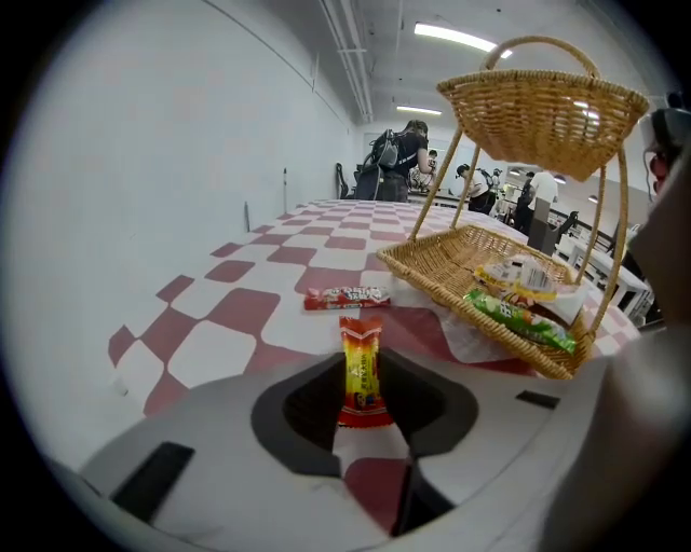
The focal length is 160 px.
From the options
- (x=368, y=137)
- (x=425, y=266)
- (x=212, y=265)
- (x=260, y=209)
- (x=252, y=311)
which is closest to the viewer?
(x=252, y=311)

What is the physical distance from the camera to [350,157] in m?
3.725

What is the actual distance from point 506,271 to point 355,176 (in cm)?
331.7

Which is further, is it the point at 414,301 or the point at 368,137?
the point at 368,137

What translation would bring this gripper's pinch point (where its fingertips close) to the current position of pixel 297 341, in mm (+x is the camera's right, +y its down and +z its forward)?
(-63, 12, 27)

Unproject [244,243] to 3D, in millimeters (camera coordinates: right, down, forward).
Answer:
(-262, -64, 330)

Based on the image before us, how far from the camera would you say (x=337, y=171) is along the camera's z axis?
305.0 cm

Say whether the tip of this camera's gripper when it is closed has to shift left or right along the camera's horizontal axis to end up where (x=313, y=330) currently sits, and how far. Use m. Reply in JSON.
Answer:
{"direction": "left", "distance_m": 0.050}

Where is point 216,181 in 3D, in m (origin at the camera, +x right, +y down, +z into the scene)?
(-0.833, -0.527, 0.709)

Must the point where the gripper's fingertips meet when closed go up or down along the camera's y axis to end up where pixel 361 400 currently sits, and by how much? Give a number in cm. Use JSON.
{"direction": "down", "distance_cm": 3.3}

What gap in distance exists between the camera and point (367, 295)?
17.8 cm

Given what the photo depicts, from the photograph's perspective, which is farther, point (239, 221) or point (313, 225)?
point (239, 221)

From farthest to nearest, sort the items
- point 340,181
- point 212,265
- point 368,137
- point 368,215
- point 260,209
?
point 368,137
point 340,181
point 260,209
point 368,215
point 212,265

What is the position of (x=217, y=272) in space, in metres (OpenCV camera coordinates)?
(-0.237, 0.003, 0.225)

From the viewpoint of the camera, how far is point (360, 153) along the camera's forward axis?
4.120m

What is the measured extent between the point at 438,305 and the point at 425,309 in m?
0.020

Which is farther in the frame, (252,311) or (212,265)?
(212,265)

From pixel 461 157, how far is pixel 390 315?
521.1 centimetres

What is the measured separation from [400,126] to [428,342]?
5395 mm

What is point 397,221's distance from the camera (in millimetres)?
495

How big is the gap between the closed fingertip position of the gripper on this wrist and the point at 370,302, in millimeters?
67

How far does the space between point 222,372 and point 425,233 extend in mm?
463

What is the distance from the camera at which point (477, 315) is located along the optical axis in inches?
3.70

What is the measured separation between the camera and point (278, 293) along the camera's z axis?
19.1cm

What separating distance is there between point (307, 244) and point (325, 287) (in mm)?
153

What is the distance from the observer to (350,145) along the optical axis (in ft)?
11.542

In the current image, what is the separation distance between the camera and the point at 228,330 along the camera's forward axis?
0.137m
